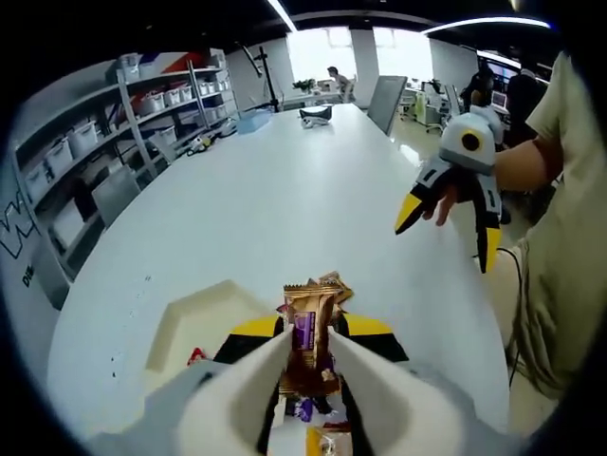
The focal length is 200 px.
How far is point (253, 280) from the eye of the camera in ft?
0.92

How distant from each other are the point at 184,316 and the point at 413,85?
5797mm

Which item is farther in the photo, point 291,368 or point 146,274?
point 146,274

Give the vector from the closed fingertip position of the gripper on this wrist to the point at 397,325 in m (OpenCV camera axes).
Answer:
(0.108, 0.064, 0.074)

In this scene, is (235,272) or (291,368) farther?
(235,272)

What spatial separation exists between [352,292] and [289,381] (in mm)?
154

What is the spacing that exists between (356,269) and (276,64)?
5.42 metres

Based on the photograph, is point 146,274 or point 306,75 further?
point 306,75

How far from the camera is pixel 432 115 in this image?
9.381ft

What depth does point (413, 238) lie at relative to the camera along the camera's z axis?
29.2 centimetres

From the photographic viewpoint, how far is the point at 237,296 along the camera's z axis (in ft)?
0.79

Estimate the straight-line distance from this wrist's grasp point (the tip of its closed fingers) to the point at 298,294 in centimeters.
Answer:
2.8

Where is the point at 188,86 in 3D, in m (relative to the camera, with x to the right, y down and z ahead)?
(-1.846, -2.158, 2.098)

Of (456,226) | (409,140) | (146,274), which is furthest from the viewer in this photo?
(409,140)

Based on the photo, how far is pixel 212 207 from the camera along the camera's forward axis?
46.4 centimetres

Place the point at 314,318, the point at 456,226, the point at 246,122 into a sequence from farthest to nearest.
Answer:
the point at 246,122 → the point at 456,226 → the point at 314,318

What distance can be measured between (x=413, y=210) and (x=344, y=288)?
5.00 inches

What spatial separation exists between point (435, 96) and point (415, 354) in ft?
12.88

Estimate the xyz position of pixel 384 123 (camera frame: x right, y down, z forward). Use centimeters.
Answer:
(33.3, -45.5, 74.6)

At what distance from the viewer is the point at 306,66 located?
3.75 meters

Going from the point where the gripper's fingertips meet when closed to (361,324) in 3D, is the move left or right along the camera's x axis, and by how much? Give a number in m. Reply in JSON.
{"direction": "right", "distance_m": 0.029}

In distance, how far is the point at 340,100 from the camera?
107.85 inches

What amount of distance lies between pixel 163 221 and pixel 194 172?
33.8cm

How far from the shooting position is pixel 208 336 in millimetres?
211

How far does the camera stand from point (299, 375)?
10.4 centimetres

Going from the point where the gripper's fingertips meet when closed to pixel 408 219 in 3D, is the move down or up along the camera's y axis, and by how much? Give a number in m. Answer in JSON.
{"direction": "up", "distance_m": 0.059}

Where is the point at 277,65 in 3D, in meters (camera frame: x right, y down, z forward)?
(-0.762, -4.010, 3.722)
